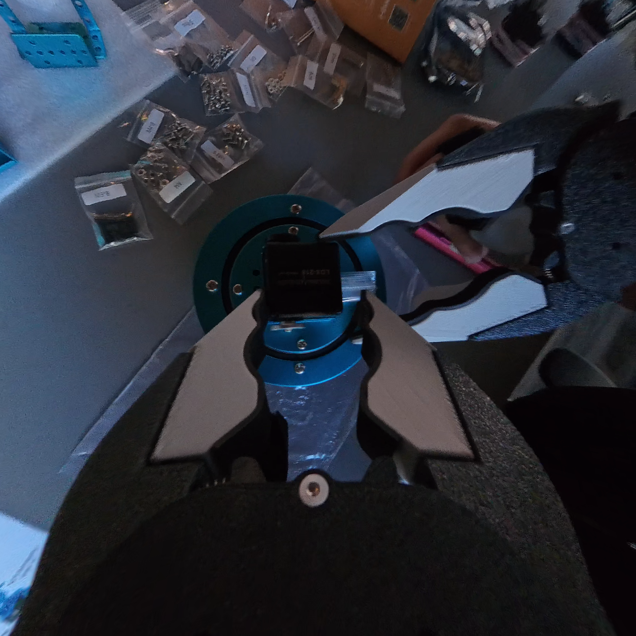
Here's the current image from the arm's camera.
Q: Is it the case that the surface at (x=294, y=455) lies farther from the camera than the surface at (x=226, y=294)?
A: Yep.
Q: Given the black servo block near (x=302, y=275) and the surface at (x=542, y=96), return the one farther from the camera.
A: The surface at (x=542, y=96).
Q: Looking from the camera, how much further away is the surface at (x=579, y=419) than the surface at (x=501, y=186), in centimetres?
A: 16.2 cm.
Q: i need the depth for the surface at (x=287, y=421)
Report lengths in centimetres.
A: 23.0 cm.
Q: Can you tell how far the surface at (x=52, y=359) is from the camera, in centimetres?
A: 19.6 cm.
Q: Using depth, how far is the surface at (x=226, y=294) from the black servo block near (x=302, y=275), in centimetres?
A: 5.1 cm.
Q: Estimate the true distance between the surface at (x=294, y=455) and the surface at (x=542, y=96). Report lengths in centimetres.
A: 49.6 cm.
